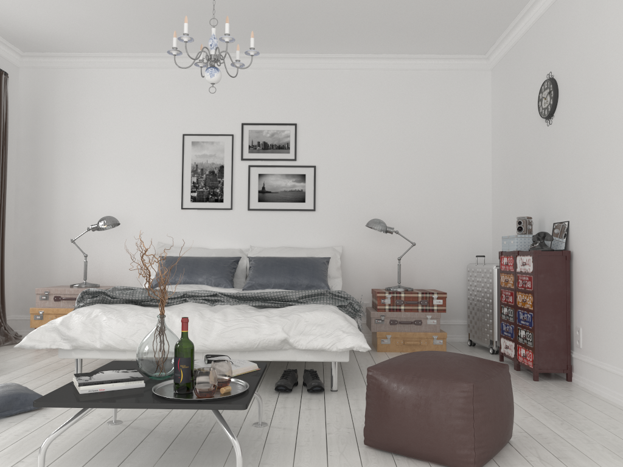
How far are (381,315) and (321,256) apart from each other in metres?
0.89

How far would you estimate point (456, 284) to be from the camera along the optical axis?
5.70m

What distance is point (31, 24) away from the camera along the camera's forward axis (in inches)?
199

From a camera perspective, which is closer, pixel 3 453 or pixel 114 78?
pixel 3 453

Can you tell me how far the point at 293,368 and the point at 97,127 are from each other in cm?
348

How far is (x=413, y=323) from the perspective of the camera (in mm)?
4954

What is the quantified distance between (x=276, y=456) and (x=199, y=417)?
72cm

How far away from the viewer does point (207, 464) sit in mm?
2256

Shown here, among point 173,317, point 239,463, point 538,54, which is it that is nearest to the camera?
point 239,463

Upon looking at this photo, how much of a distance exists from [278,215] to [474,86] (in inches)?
99.2

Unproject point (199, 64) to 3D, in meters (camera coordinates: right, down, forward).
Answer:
(-0.76, -1.14, 3.66)

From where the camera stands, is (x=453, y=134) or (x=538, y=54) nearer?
(x=538, y=54)

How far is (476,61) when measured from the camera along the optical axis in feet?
18.9

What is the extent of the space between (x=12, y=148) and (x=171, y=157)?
5.53ft

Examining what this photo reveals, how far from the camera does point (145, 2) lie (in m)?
4.60

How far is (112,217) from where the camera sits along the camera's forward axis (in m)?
5.24

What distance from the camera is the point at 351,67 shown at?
5.79 meters

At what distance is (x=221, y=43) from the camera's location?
5.47 meters

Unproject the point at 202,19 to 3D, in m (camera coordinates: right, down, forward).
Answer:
(-1.00, -1.95, 4.92)

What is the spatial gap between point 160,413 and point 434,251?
3.57 metres

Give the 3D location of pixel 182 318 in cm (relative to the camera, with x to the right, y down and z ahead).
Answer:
(-53, 35, 221)

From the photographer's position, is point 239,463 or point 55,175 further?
point 55,175

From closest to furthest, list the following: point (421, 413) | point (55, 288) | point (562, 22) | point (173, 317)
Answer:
1. point (421, 413)
2. point (173, 317)
3. point (562, 22)
4. point (55, 288)
